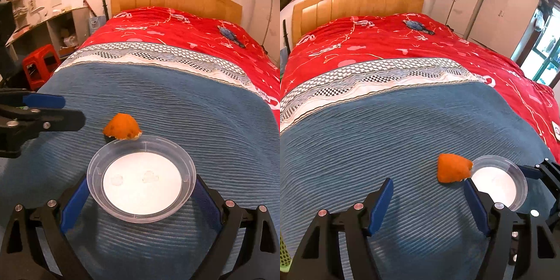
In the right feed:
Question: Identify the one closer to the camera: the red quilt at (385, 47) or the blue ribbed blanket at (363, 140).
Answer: blue ribbed blanket

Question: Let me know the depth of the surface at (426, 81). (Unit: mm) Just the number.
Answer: 318

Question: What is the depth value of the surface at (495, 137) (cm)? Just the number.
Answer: 23.1

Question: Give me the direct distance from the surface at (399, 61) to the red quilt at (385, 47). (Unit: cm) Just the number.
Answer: 16.6

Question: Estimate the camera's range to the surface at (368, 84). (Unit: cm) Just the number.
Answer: 26.6

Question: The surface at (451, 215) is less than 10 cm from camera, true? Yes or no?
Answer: no

